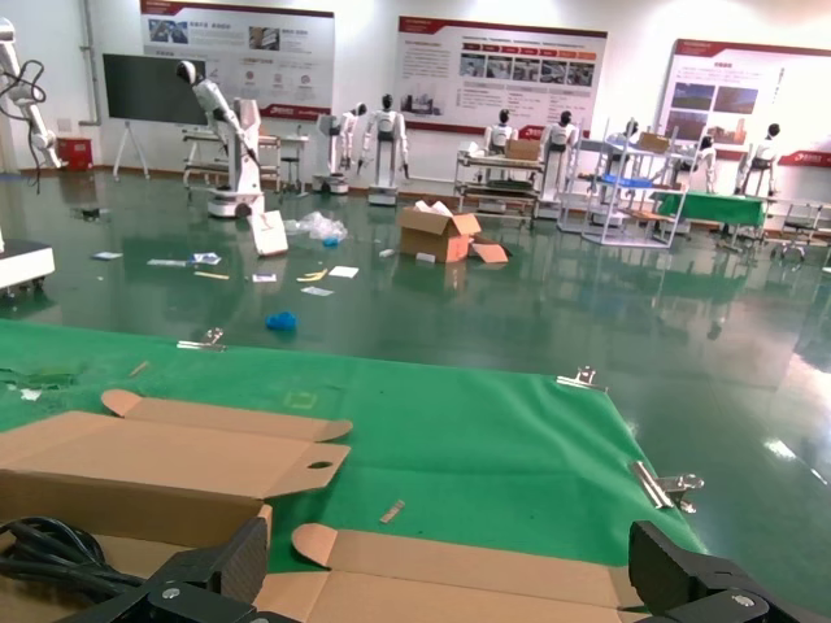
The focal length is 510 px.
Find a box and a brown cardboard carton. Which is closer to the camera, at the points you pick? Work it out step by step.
Box: at (434, 234), depth ≈ 429.0 cm
Brown cardboard carton: at (521, 149), depth ≈ 598.5 cm
Compare the depths: 429.0 < 598.5
Closer to the camera: box
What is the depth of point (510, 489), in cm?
52.9
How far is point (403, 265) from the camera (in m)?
4.21
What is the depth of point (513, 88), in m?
6.21
